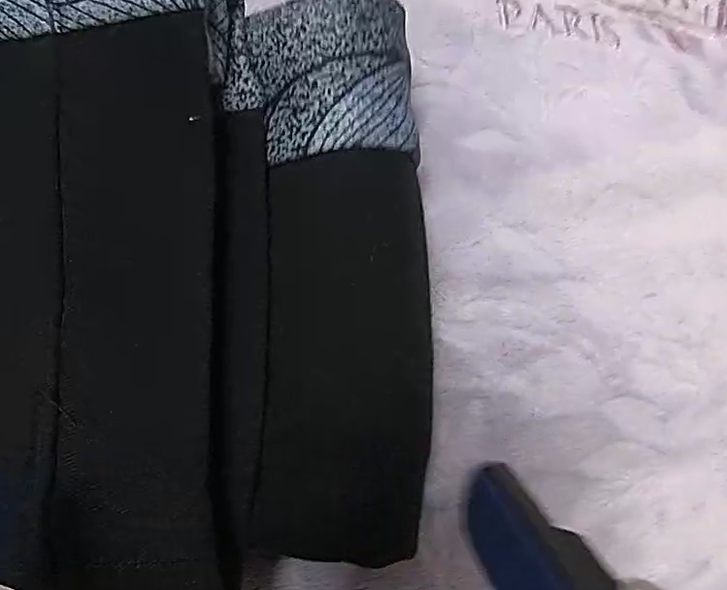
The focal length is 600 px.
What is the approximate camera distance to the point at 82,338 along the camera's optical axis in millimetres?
143

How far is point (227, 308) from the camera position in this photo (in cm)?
15.4

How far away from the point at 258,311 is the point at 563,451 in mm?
108

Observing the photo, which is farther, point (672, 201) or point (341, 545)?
point (672, 201)

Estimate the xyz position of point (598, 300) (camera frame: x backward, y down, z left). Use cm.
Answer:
(-19.2, 0.2, -8.1)

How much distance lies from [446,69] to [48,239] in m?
0.143

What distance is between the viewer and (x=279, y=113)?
16.5 centimetres

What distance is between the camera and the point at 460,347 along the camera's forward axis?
184 mm

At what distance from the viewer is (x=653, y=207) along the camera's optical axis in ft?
0.659

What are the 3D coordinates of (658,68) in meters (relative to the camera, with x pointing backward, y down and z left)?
(-0.212, -0.090, -0.125)

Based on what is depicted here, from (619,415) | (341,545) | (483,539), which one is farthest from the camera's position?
(619,415)

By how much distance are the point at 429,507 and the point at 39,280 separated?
0.438ft

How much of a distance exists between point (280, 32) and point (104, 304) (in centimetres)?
9.6

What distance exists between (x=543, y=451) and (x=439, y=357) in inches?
1.85

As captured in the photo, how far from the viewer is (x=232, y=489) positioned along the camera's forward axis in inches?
5.72

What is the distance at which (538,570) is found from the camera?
9.2 cm

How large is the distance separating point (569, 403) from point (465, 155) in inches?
3.44

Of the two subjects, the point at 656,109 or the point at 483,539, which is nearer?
the point at 483,539

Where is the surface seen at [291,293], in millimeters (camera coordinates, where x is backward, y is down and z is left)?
(-157, 0, 19)

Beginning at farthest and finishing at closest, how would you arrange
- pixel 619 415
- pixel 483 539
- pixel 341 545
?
pixel 619 415 > pixel 341 545 > pixel 483 539

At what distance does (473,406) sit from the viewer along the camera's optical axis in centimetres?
18.2

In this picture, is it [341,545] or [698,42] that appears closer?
[341,545]

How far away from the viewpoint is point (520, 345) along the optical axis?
0.612 ft
